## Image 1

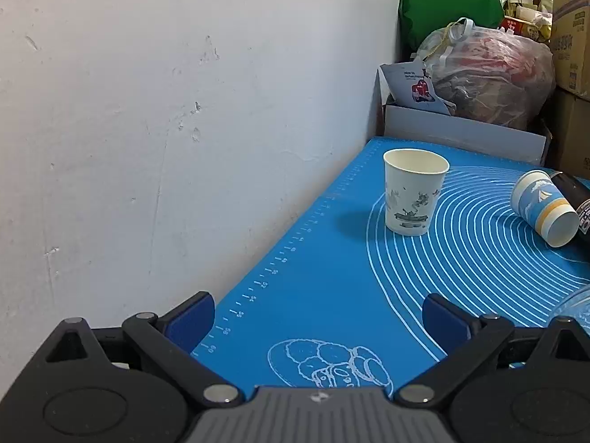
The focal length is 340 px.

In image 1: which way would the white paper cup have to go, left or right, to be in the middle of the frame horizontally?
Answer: Left.
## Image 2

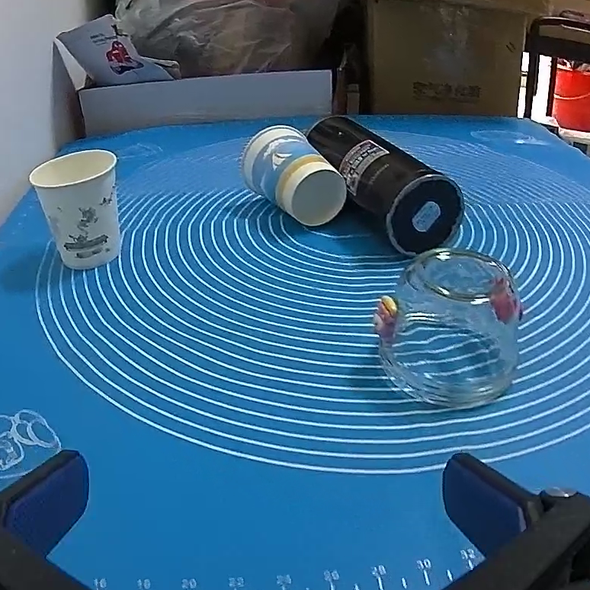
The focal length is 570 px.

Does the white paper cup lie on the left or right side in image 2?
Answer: Left.
